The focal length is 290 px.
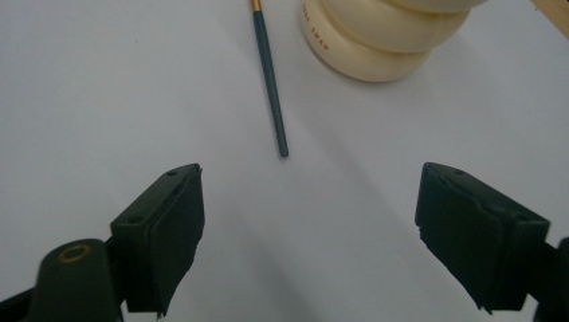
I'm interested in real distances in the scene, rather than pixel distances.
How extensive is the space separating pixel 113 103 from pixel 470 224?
18.2 cm

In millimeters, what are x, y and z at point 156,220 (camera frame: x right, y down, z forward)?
(-29, 13, 66)

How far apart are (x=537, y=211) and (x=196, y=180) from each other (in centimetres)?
25.7

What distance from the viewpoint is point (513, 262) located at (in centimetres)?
6.5

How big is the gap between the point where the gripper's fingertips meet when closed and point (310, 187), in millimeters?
71

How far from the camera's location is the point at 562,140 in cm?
24.8

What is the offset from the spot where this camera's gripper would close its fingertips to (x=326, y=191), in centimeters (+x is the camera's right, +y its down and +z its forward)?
(1.8, 1.0, 7.1)

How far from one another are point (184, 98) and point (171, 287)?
134mm

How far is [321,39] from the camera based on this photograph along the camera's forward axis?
191 mm

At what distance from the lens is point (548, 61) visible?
27.6 cm

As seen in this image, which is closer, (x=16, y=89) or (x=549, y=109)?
(x=16, y=89)

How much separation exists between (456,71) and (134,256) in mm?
270

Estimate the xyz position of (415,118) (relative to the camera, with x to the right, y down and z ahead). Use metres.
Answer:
(0.099, -0.032, 0.217)

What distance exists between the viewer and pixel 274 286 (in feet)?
0.525

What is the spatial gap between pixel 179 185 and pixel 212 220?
8.5cm

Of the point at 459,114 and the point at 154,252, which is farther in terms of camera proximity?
the point at 459,114

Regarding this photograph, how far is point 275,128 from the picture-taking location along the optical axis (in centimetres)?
18.5

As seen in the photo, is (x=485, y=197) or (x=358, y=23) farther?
(x=358, y=23)

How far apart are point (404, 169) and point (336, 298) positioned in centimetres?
9.8

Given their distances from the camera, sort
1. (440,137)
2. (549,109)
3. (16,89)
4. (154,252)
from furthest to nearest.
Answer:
(549,109) > (440,137) > (16,89) > (154,252)

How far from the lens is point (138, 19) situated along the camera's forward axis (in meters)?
0.189

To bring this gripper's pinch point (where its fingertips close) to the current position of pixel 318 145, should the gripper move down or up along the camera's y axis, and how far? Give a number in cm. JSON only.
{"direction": "up", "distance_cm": 1.9}

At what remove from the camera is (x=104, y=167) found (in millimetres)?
158

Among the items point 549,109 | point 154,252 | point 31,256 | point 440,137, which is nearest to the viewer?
point 154,252

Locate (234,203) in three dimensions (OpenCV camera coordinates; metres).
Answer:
(-0.028, 0.024, 0.168)

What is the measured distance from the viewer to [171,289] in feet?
0.232

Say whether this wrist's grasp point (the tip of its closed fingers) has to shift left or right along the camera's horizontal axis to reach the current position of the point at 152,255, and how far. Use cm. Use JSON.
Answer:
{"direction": "left", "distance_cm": 3.8}
